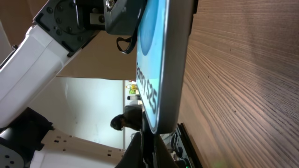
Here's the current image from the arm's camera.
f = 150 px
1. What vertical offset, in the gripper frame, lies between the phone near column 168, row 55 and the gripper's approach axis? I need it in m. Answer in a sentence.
For the arm to point straight at the phone near column 168, row 55, its up/down shift in the gripper's own frame is 0.060 m up.
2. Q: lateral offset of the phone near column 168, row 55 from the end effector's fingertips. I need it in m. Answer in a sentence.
With respect to the gripper tips, the lateral displacement of the phone near column 168, row 55 is 0.006 m to the right.
